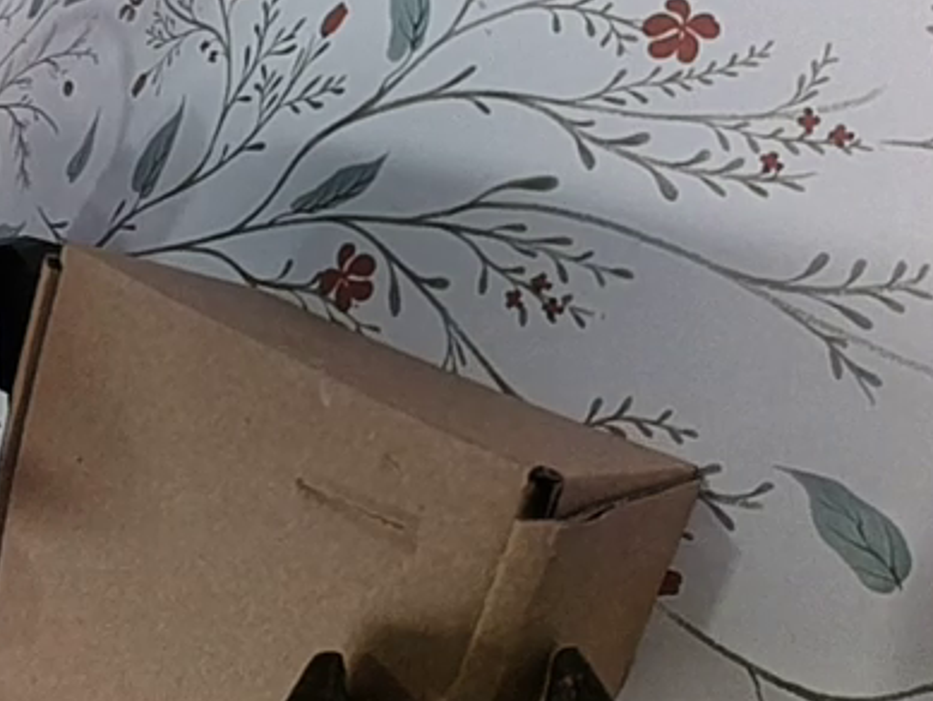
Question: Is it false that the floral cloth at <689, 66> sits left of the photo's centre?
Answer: yes

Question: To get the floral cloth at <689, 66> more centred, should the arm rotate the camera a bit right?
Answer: yes

